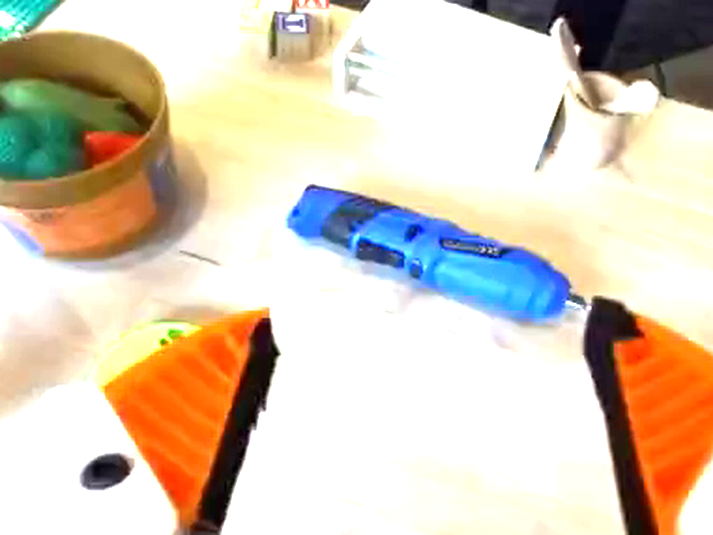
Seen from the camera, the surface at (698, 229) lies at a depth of 54.0 cm.
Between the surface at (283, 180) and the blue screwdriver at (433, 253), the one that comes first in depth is the blue screwdriver at (433, 253).
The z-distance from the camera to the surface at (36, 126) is 43.8 cm.
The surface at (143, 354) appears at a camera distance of 45.0 cm.
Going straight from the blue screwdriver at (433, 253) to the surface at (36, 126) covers 26.1 cm.
